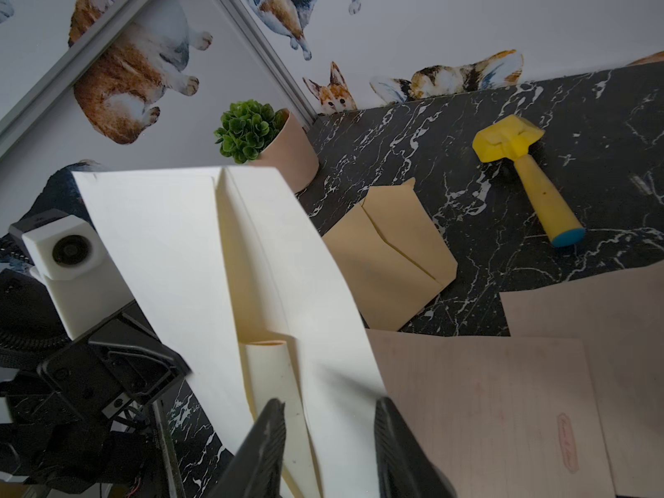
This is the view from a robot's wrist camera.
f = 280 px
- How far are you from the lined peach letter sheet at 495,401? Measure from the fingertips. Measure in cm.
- ~20.7 centimetres.
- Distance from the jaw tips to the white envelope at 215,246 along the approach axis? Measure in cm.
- ~2.4 centimetres.
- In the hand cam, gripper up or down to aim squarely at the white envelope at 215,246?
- Up.
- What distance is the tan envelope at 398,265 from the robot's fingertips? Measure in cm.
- ~28.4 centimetres.
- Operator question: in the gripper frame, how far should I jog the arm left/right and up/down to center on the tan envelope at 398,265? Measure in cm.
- Right: 8.6 centimetres / down: 8.9 centimetres.
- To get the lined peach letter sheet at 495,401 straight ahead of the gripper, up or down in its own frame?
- Down.
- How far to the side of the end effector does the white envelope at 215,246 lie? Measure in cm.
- Left: 4.0 centimetres.
